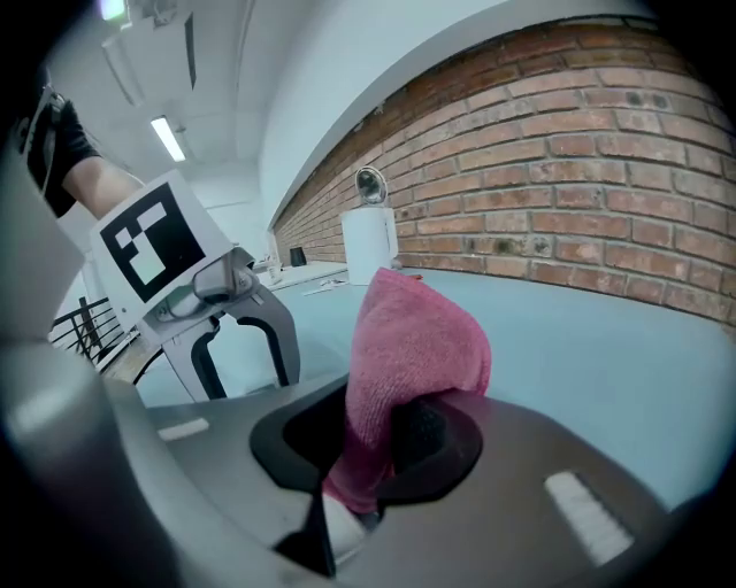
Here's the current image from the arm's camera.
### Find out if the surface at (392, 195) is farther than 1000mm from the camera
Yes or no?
no

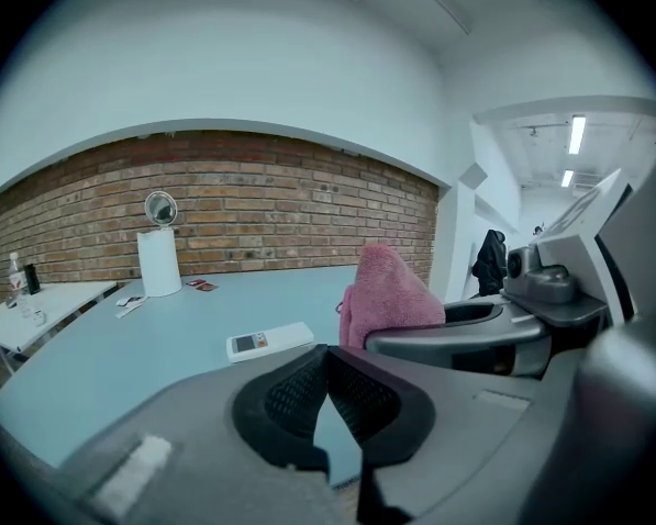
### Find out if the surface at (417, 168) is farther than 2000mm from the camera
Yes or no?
no

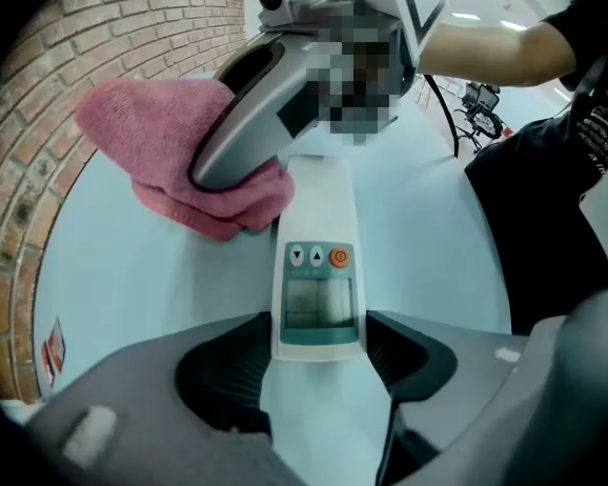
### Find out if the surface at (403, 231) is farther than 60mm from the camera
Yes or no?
yes

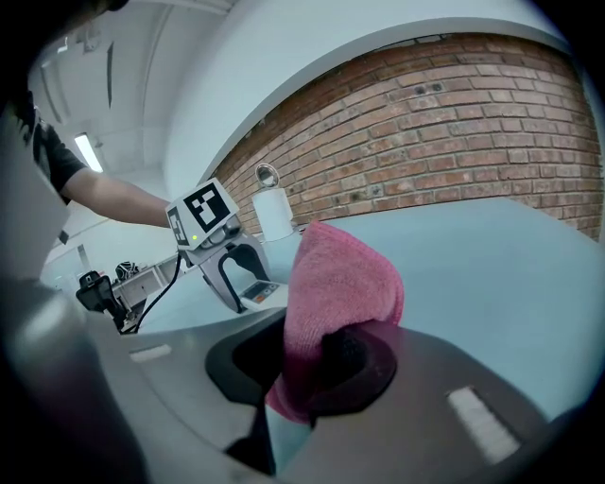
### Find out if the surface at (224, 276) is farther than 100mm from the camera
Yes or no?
yes

